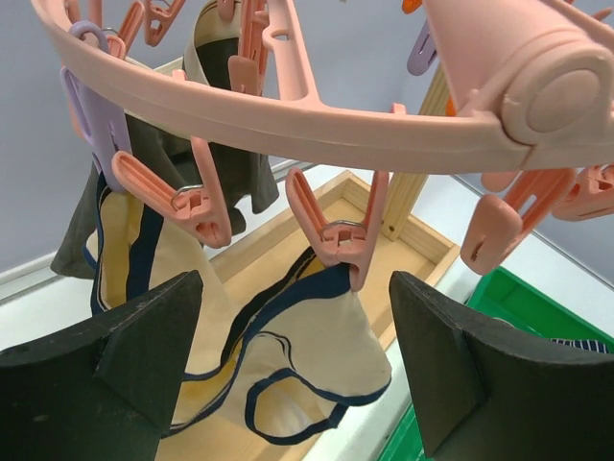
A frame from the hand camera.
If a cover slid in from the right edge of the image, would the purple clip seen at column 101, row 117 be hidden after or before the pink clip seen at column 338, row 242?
After
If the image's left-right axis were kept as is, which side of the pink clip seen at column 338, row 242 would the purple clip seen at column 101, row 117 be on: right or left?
Left
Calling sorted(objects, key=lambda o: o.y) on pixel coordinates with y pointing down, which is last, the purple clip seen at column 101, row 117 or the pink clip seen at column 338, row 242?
The pink clip
